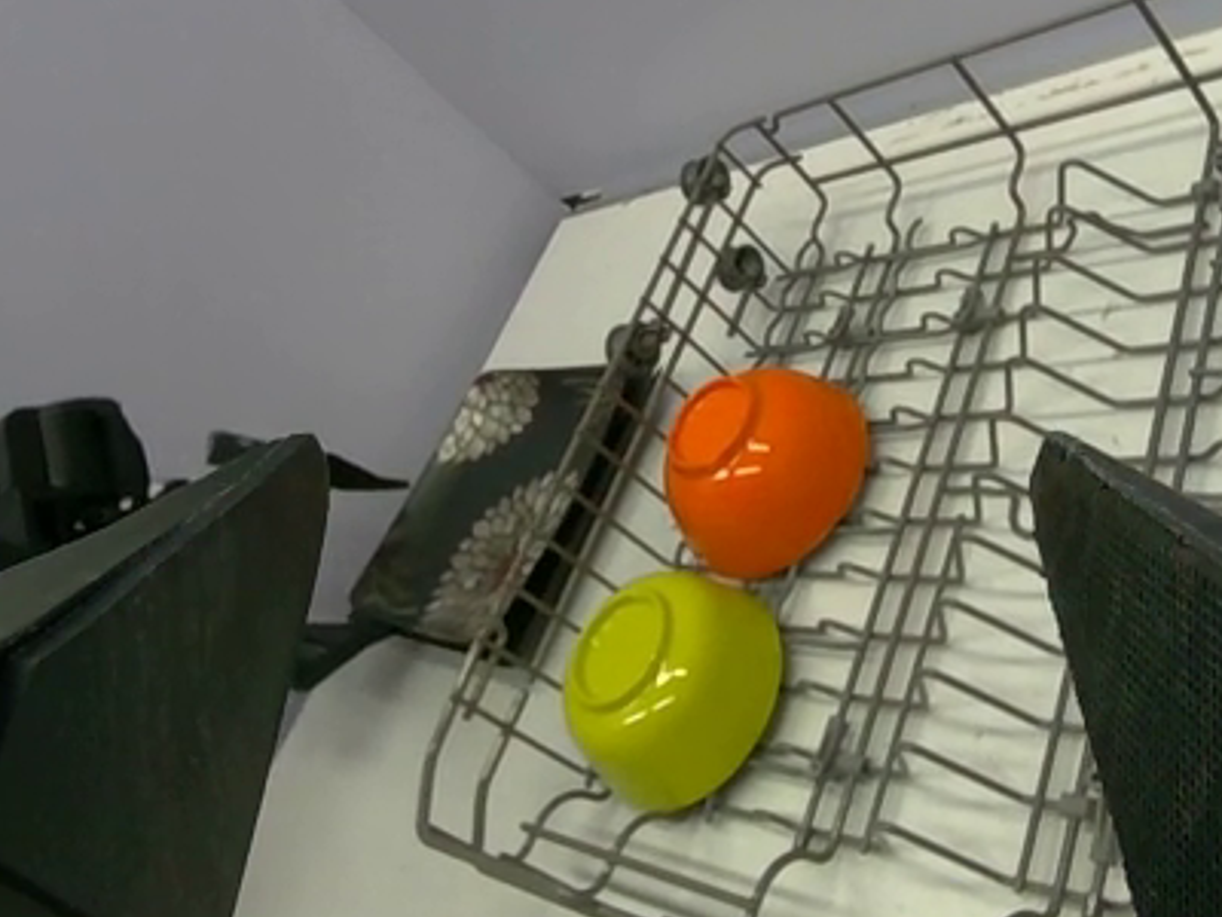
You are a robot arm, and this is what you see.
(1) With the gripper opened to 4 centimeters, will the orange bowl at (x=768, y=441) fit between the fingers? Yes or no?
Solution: No.
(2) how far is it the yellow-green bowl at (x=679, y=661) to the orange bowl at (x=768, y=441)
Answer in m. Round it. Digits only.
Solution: 0.11
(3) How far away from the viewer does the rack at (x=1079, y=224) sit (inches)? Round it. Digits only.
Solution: 24
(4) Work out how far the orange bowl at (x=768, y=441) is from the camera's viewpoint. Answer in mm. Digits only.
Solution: 581
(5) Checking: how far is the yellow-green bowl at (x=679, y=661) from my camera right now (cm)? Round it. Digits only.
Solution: 53
